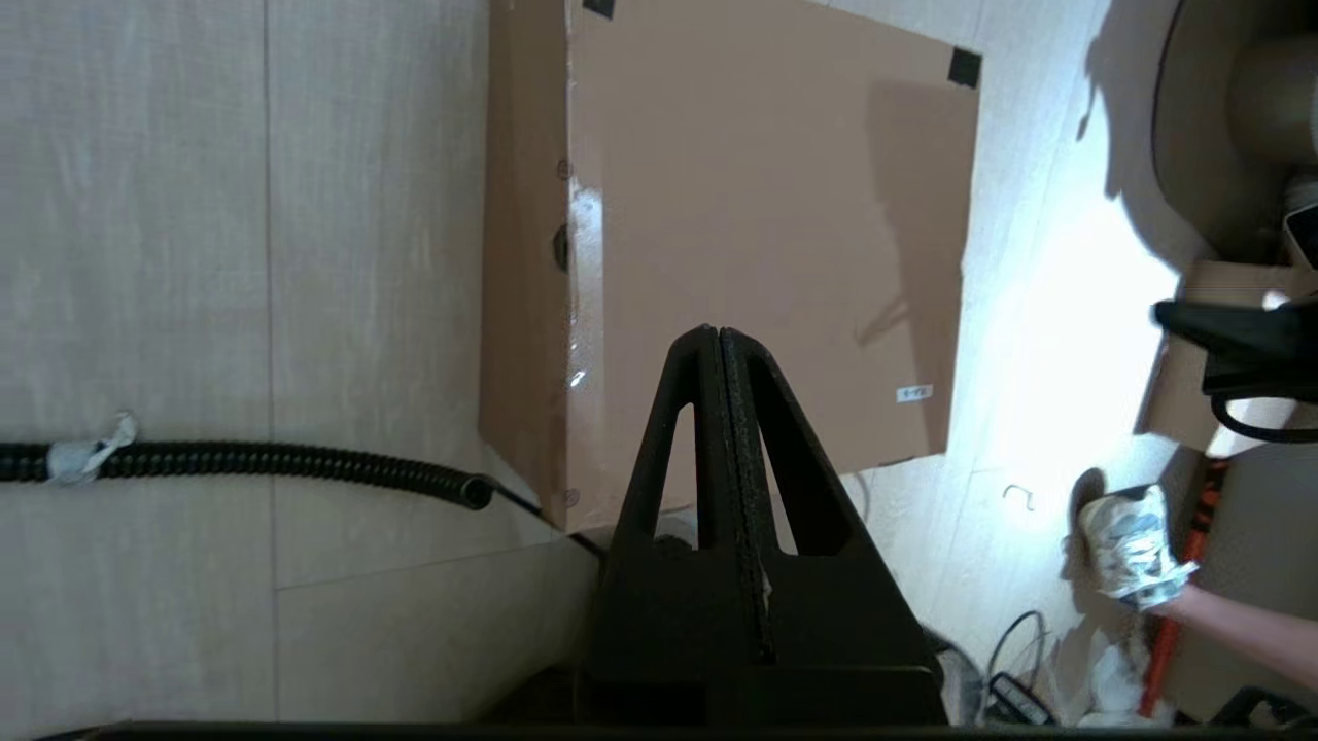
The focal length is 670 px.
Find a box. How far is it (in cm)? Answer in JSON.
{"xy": [729, 142], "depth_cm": 39.0}
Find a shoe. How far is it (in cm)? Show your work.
Position in the image: (1123, 518)
Endpoints: (1109, 494), (1160, 603)
Apparent size = √((1160 − 1109)² + (603 − 494)²) = 120 px
Actual size ≈ 18.8 cm
Distance from the camera = focal length × actual size ÷ apparent size = 670 × 18.8 ÷ 120 = 105.0 cm
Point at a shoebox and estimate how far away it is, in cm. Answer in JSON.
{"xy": [1228, 284], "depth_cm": 101.5}
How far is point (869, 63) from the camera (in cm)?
43.5
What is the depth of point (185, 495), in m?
0.419
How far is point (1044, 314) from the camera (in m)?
0.867
